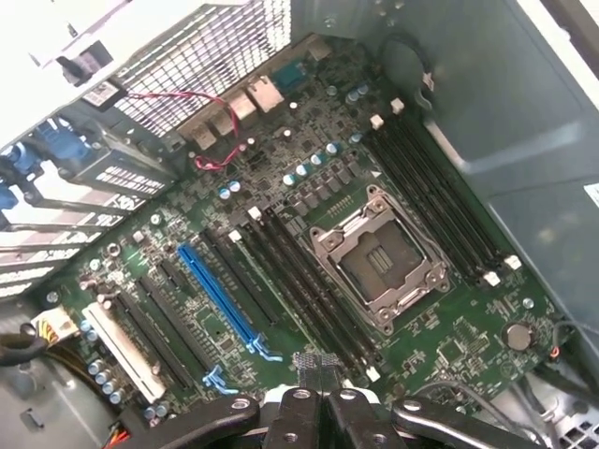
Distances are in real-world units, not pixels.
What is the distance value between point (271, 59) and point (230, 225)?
0.410ft

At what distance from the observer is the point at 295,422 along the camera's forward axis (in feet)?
0.299

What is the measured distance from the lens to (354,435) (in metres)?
0.084

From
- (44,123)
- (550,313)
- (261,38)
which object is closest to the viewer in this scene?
(44,123)

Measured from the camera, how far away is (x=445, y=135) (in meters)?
0.283

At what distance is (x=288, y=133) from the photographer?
0.278 meters

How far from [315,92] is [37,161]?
196 mm

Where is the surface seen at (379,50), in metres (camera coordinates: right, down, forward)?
(0.059, -0.130, 0.267)

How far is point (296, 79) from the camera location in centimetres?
28.8

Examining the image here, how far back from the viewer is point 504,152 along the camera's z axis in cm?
23.2

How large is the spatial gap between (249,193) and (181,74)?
0.355ft

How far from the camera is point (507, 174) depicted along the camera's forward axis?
241 mm

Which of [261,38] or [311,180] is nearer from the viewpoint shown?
[261,38]

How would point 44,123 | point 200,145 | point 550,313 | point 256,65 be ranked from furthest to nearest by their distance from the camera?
point 550,313 → point 200,145 → point 256,65 → point 44,123

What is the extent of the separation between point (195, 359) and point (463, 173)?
0.831ft

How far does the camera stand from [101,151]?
0.178 m

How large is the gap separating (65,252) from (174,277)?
0.255 feet

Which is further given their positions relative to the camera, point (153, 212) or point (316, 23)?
point (153, 212)

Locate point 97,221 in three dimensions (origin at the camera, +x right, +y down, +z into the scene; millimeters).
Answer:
(-138, -5, 251)

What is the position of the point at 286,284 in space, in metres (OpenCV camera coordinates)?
(-0.009, 0.043, 0.285)

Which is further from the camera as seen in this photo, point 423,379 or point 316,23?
point 423,379

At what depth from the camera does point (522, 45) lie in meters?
0.171

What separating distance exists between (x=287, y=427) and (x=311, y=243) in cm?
20.4
